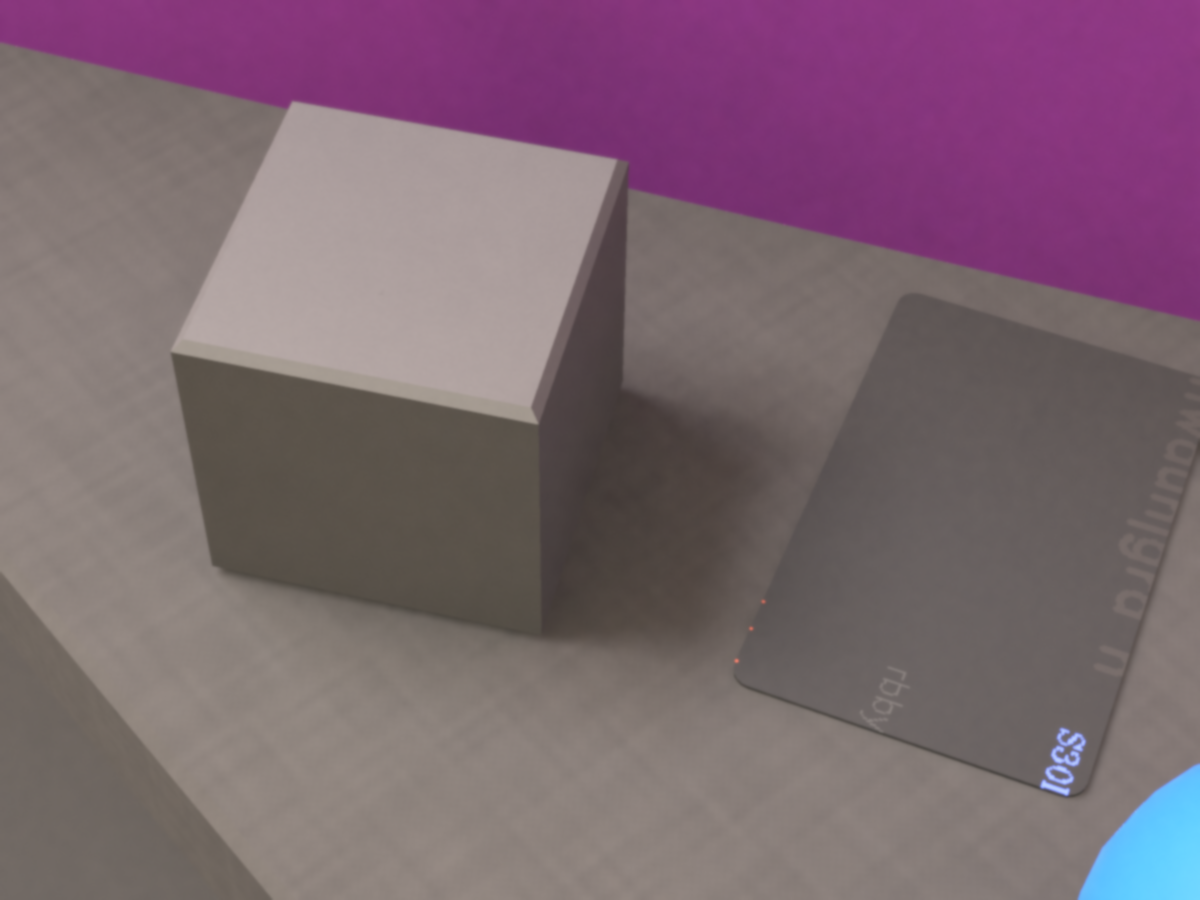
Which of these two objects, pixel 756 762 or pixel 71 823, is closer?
pixel 756 762

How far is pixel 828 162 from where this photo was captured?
0.40m

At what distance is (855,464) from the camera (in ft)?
1.23

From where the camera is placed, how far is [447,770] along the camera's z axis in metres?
0.34

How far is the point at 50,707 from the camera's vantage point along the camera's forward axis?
4.568ft

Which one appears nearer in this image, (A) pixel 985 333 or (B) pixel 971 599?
(B) pixel 971 599

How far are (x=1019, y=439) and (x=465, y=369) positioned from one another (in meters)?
0.10

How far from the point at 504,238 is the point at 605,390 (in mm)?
42

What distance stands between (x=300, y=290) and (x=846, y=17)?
0.337 ft

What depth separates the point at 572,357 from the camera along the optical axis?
1.087 ft

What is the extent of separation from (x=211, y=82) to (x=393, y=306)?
12.0 centimetres

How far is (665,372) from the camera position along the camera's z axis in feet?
1.27

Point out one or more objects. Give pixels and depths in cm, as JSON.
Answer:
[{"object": "cube", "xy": [408, 364], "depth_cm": 32.0}]

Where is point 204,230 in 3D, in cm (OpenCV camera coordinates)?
(-6.8, -3.8, 40.8)

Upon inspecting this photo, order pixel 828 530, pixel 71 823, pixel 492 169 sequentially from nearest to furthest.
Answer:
pixel 492 169 → pixel 828 530 → pixel 71 823

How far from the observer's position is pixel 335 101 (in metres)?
0.42

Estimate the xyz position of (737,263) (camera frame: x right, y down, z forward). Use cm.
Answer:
(2.4, -3.2, 40.4)

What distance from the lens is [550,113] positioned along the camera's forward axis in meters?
0.41
